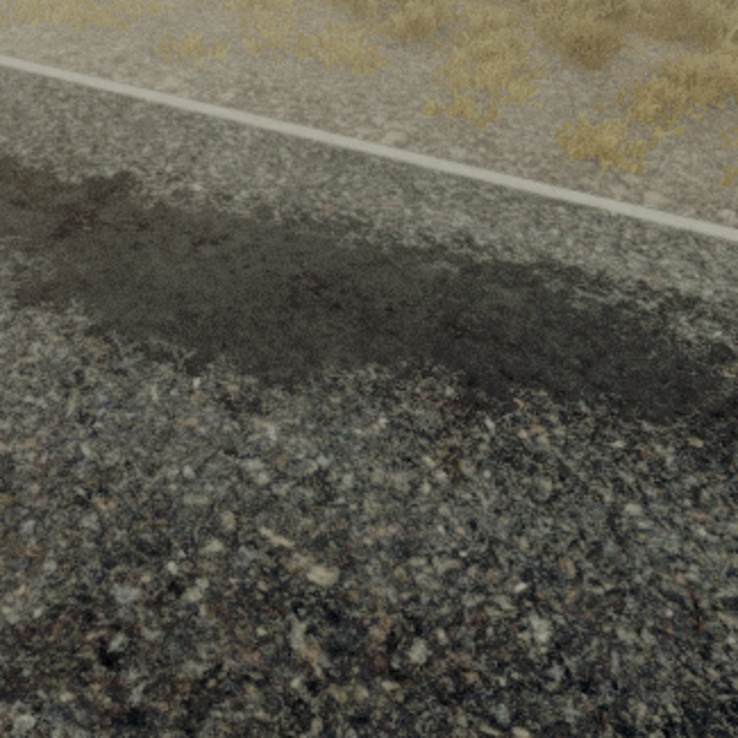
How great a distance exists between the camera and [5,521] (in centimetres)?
311

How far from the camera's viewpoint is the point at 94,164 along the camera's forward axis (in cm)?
475

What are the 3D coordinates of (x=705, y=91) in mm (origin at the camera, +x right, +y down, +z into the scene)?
(2946, -2458, 6231)

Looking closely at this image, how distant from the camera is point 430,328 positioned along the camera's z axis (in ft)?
13.3

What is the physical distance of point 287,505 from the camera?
3.29 metres

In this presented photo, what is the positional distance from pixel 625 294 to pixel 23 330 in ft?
11.2

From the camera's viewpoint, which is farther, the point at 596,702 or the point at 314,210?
the point at 314,210

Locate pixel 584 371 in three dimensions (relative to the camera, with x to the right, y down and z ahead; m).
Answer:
(1.13, -0.02, 3.97)

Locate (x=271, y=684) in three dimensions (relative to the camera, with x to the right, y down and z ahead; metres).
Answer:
(-0.36, 1.12, 2.85)

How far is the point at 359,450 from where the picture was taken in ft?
11.5

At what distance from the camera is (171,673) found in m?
2.83

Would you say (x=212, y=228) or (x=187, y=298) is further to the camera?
(x=212, y=228)

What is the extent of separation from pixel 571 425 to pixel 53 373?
2.58 metres

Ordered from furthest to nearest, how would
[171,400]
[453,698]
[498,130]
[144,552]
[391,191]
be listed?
1. [498,130]
2. [391,191]
3. [171,400]
4. [144,552]
5. [453,698]

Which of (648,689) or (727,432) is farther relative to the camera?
(727,432)

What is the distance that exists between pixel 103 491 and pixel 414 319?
184 cm

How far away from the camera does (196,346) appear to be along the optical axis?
3.80 metres

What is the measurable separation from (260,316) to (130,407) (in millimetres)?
857

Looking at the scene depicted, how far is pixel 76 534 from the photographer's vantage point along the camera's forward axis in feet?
10.2

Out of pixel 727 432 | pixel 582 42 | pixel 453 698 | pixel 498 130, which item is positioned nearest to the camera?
pixel 453 698

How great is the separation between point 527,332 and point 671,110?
3476 millimetres

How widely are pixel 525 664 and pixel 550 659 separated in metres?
0.10

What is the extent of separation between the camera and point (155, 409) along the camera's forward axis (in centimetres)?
353
